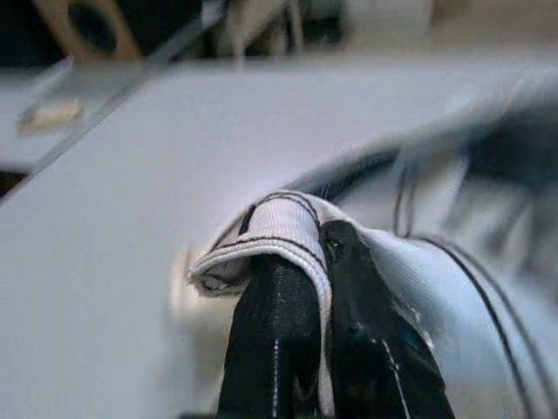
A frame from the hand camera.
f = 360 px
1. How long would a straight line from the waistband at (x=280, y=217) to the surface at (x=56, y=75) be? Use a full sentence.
In the real scene, the waistband at (x=280, y=217) and the surface at (x=56, y=75) are separated by 101.3 cm, point to point.
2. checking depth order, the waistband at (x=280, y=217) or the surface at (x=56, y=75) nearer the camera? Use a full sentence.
Between the waistband at (x=280, y=217) and the surface at (x=56, y=75), the lens is nearest to the waistband at (x=280, y=217).
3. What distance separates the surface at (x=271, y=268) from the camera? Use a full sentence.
In camera coordinates, the surface at (x=271, y=268) has a depth of 6.7 cm.
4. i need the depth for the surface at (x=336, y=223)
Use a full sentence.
The distance from the camera to the surface at (x=336, y=223) comes out to 8.7 cm.
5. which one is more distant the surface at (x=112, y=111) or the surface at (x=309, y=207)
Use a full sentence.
Of the surface at (x=112, y=111) and the surface at (x=309, y=207), the one sitting further away is the surface at (x=112, y=111).
